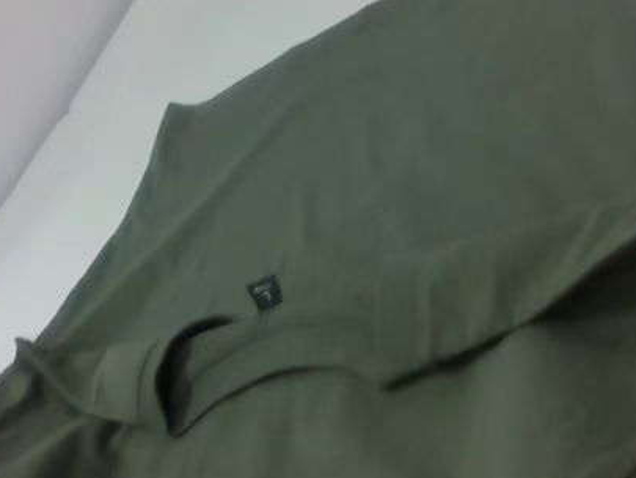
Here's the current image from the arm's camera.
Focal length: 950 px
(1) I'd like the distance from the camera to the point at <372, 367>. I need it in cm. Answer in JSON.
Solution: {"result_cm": 38.3}
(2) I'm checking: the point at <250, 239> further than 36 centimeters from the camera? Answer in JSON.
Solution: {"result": true}
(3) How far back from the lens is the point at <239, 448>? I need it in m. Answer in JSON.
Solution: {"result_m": 0.413}
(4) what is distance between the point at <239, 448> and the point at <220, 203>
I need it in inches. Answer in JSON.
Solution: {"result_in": 8.3}
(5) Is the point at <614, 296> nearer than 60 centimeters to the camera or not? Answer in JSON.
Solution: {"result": true}
